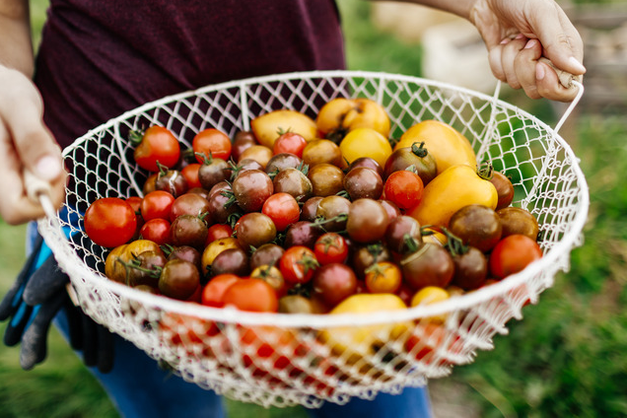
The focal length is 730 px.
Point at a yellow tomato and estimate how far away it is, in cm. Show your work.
Position in the image: (452, 195)
Edge pixels: (406, 214), (490, 180)
Span in the image = sqrt((490 - 406)^2 + (214 - 180)^2) = 91 px
Actual span ≈ 7.8 cm
Distance = focal length * actual span / span in the image = 730 * 7.8 / 91 = 62.6 cm
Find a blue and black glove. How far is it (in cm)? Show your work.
Position in the image: (42, 310)
Edge pixels: (16, 278), (102, 372)
Span in the image = sqrt((102 - 16)^2 + (372 - 278)^2) = 127 px
Actual span ≈ 12.6 cm
Distance = focal length * actual span / span in the image = 730 * 12.6 / 127 = 72.4 cm
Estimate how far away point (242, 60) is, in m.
0.783
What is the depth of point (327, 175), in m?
0.644
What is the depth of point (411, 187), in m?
0.612
